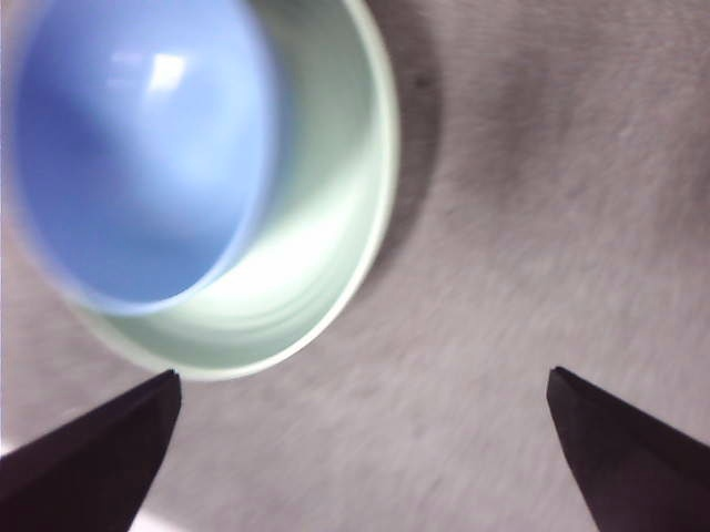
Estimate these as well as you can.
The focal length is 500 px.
the surface at column 536, row 41 depth (cm):
18.5
the plate located at column 334, row 222 z-depth (cm):
22.0
farther object (the surface at column 274, row 371 | the surface at column 598, row 269):
surface at column 274, row 371
the surface at column 8, row 246 depth (cm):
30.2
